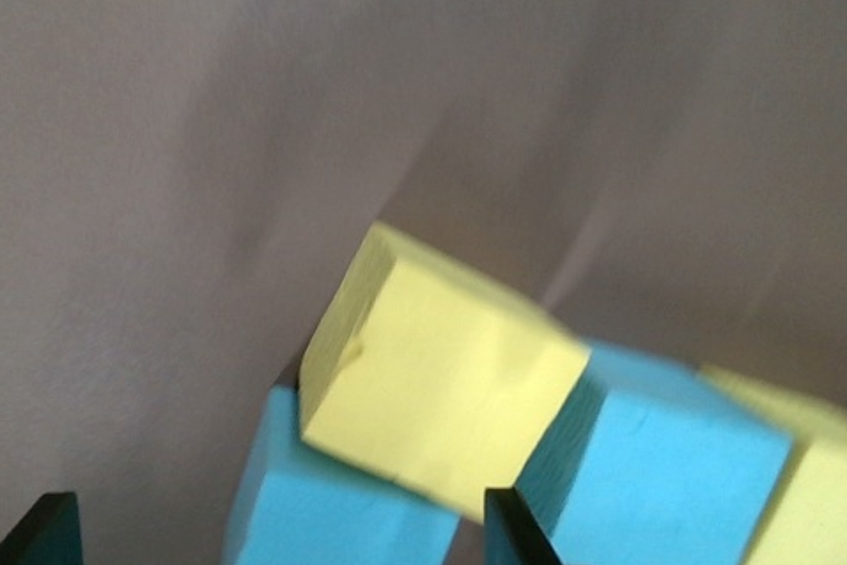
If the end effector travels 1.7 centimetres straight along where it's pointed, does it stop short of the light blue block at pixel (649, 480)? yes
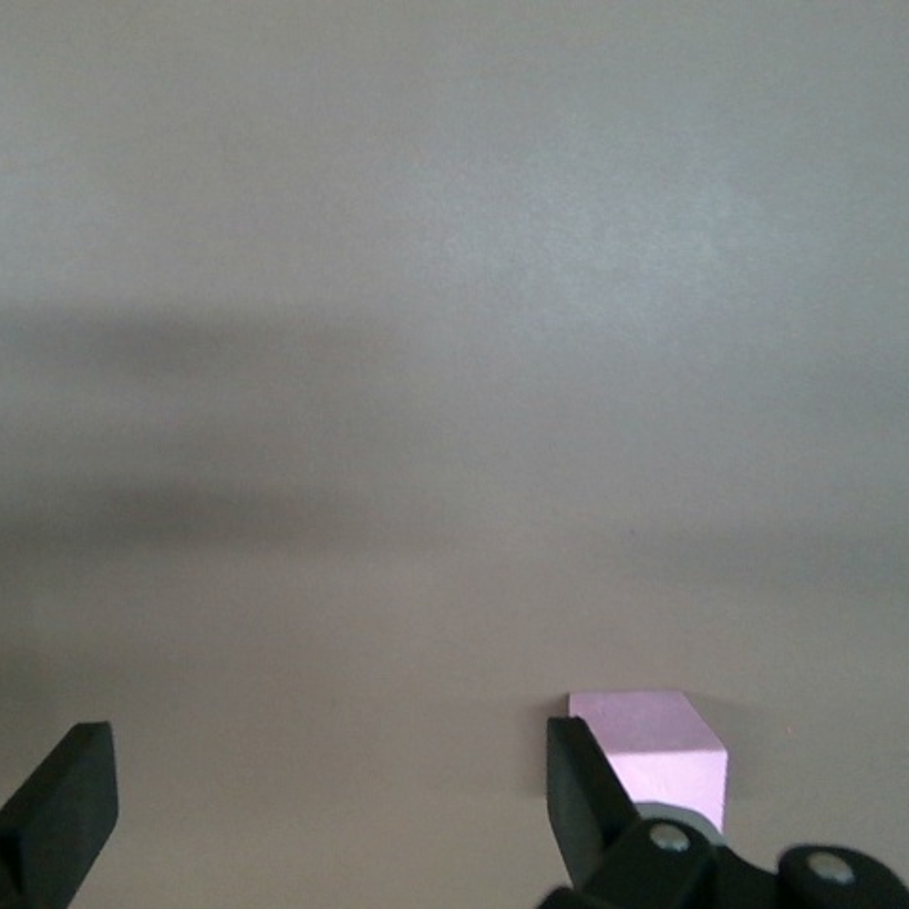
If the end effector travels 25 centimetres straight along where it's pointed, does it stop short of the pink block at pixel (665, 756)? no
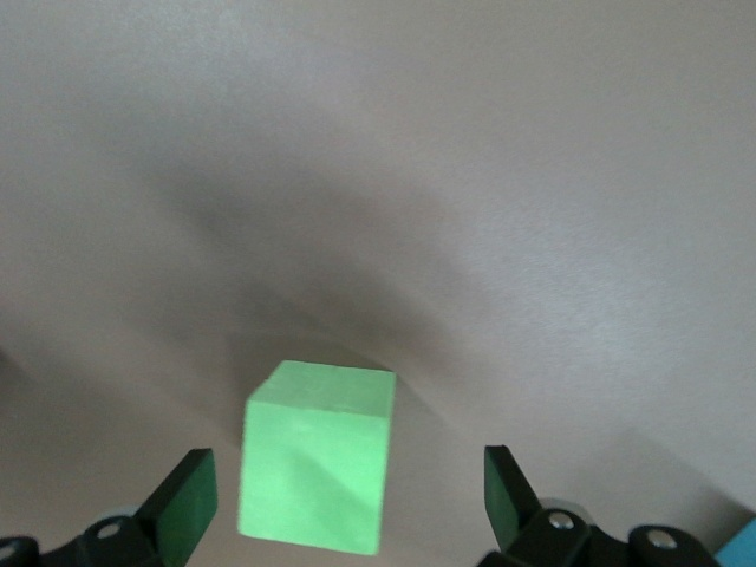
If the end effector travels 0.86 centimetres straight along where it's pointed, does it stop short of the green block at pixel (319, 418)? yes
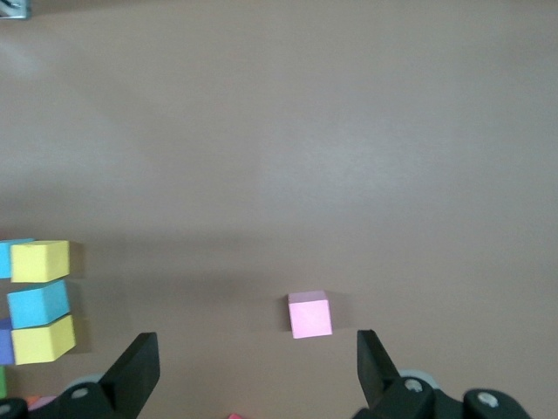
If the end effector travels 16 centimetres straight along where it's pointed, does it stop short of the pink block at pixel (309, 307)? yes
